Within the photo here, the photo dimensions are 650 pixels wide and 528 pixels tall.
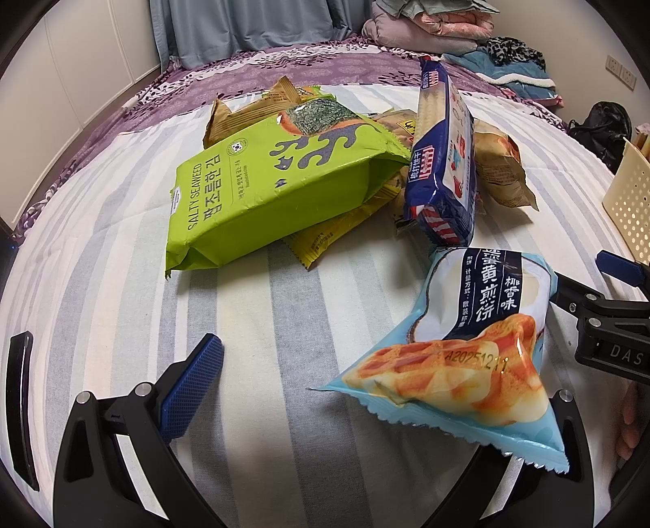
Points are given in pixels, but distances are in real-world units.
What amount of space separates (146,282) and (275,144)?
118 mm

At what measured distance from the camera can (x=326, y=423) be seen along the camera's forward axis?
89mm

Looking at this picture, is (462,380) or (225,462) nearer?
(462,380)

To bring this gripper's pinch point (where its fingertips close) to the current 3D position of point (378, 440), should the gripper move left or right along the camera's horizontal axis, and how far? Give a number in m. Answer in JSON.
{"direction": "right", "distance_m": 0.023}

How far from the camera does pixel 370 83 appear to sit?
53.0 cm

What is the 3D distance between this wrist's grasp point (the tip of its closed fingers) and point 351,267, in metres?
0.038

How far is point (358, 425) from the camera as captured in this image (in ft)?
0.288

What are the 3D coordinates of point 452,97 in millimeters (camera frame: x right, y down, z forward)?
(70, -91, 98)

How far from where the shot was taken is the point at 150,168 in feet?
0.736

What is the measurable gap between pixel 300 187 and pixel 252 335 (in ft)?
0.236

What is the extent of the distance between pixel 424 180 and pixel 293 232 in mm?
70

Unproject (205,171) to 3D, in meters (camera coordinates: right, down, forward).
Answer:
(-0.070, -0.057, 0.131)

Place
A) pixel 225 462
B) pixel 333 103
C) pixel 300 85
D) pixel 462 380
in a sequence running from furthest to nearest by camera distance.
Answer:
pixel 300 85, pixel 333 103, pixel 225 462, pixel 462 380

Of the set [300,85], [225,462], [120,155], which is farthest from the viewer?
[300,85]

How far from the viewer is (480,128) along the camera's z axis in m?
0.120

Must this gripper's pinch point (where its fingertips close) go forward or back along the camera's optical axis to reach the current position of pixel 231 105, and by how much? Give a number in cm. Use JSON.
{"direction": "forward", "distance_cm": 33.0}

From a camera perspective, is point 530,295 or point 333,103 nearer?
point 530,295

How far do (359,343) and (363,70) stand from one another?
0.826 m

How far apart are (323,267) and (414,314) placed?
0.179 feet

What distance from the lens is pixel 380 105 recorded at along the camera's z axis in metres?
0.264

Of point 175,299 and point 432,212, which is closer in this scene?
point 432,212

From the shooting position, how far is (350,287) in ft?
0.409

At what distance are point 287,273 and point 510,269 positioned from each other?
4.14 inches

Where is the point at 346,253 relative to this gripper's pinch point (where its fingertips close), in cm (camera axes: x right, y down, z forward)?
(1.3, -4.2, 0.5)

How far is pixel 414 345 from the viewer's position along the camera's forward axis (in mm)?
73

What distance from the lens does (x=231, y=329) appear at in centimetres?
11.5

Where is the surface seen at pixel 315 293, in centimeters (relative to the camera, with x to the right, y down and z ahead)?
(-0.3, 1.3, 12.4)
